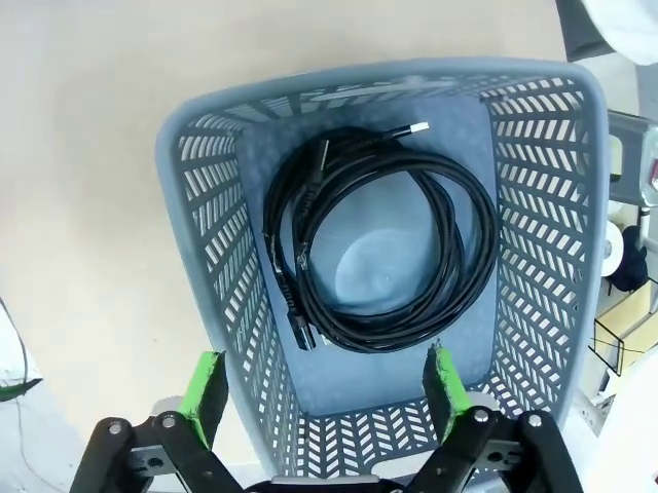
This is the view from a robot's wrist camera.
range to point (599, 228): 0.17 meters
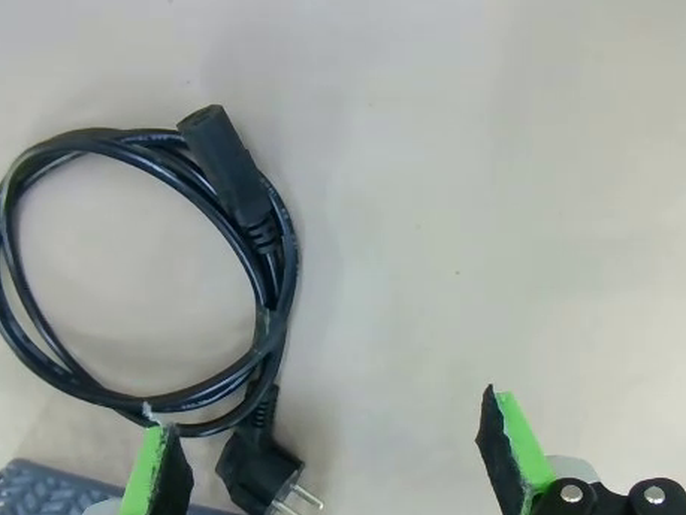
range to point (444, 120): 0.21 meters
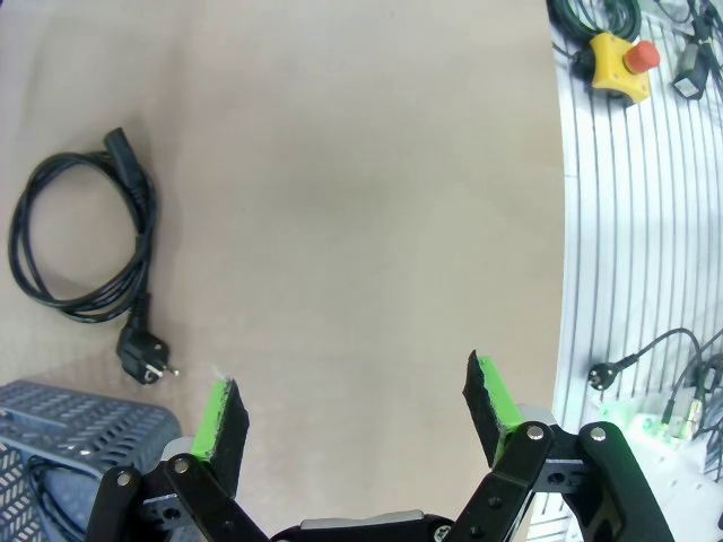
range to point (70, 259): 0.28 meters
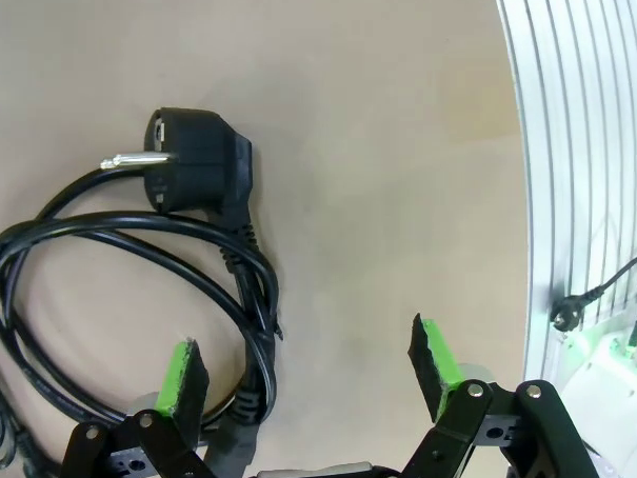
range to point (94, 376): 0.18 meters
